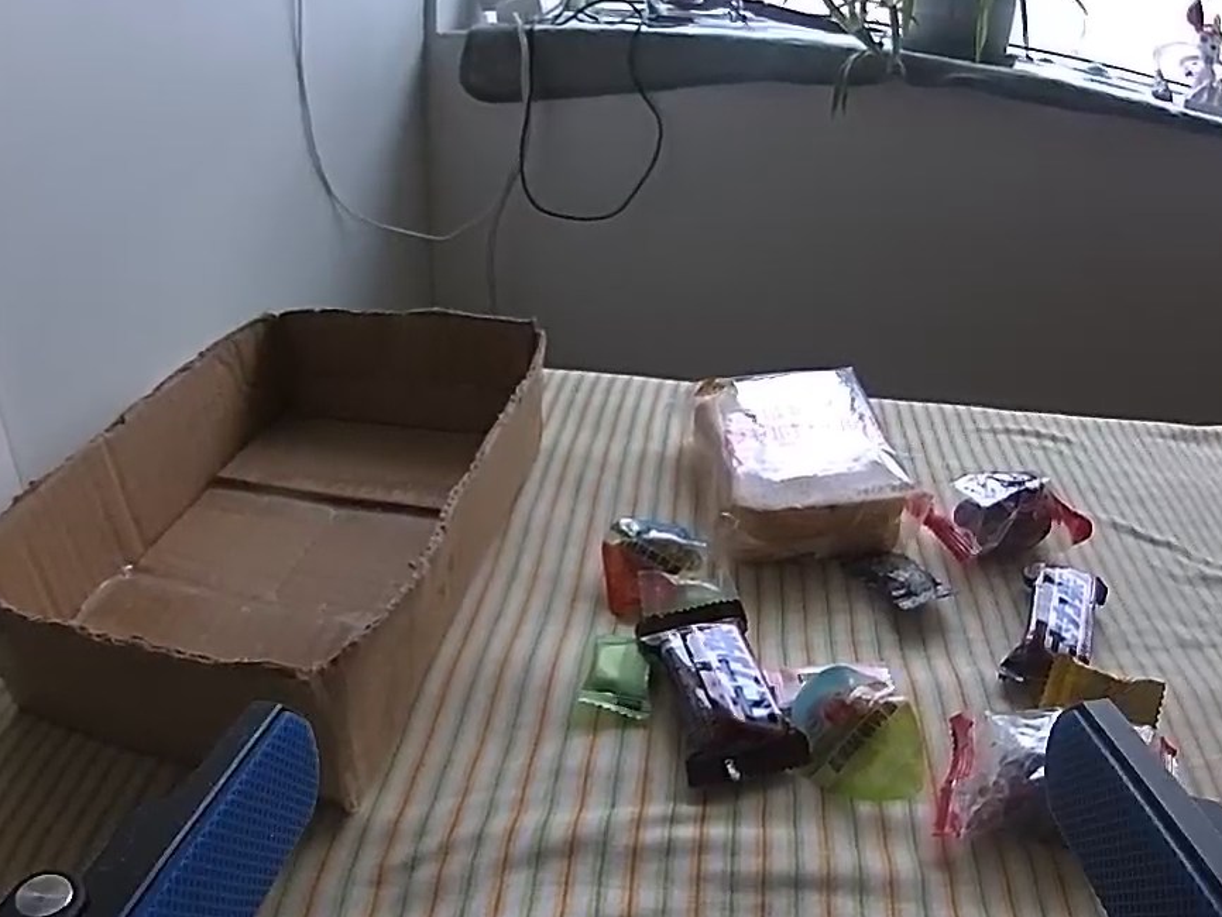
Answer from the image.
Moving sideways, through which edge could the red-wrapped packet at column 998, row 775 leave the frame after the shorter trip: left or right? right
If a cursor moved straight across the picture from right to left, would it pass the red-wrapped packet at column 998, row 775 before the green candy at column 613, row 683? yes
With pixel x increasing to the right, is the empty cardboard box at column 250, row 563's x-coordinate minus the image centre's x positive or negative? negative
